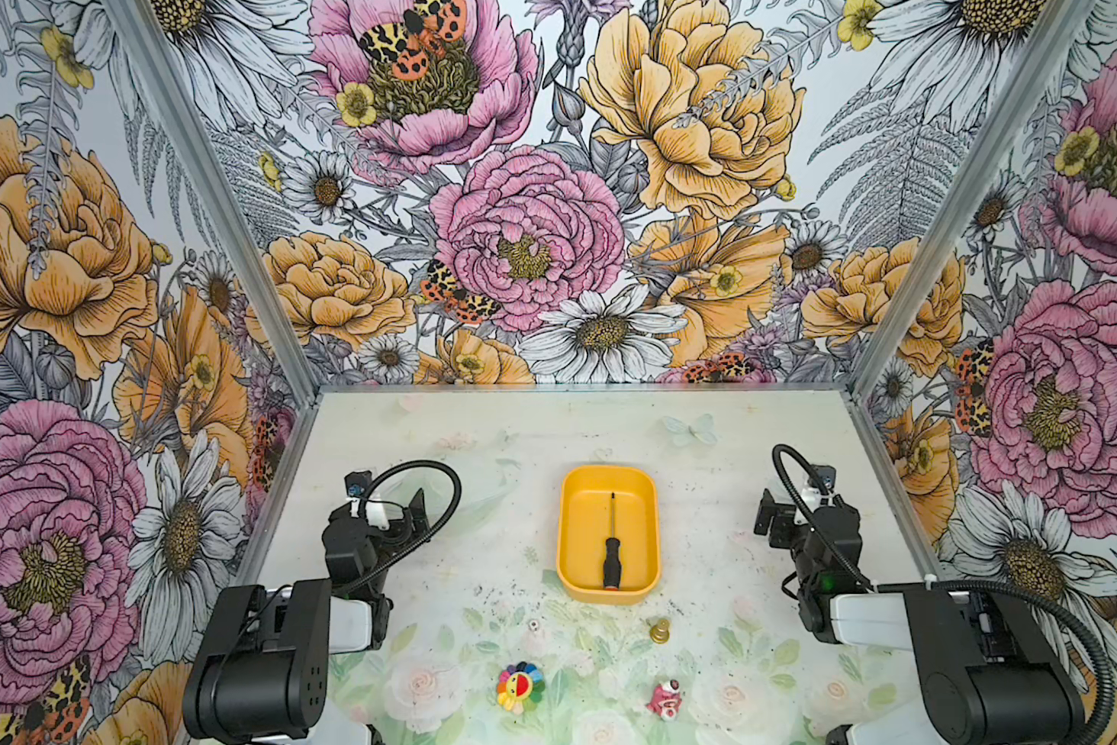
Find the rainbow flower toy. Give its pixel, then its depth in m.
(520, 686), 0.835 m
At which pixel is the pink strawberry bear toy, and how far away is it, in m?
(666, 700), 0.794 m
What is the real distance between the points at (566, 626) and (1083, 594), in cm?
69.4
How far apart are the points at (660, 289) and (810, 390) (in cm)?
42.8
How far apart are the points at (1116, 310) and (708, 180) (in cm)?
56.5
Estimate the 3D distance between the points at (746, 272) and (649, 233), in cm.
20.4
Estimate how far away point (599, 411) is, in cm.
122.7
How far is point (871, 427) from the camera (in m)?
1.238
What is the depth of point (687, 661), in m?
0.873
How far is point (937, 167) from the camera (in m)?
0.924
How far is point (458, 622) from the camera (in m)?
0.913
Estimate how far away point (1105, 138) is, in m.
0.715
